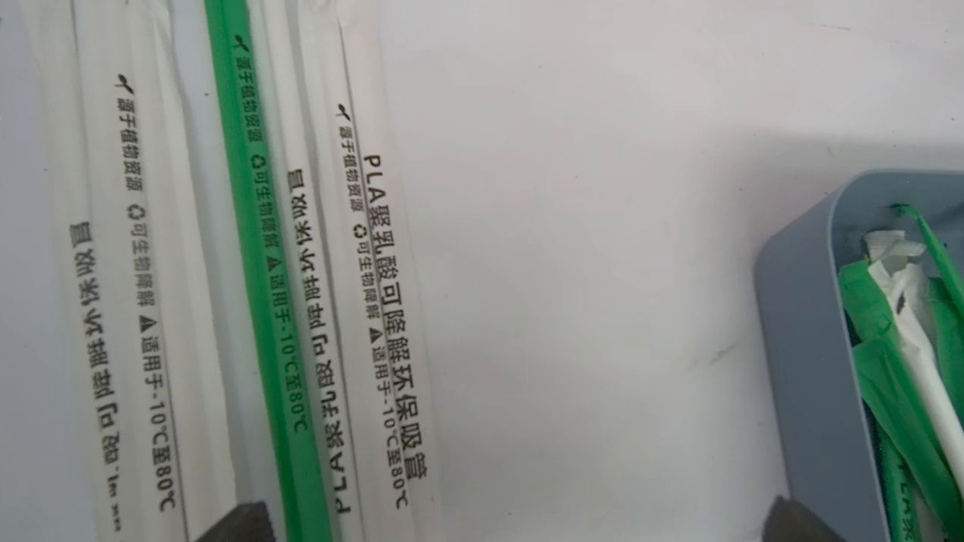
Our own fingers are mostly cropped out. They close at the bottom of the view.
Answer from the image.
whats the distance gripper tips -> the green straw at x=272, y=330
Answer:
Approx. 8.9 cm
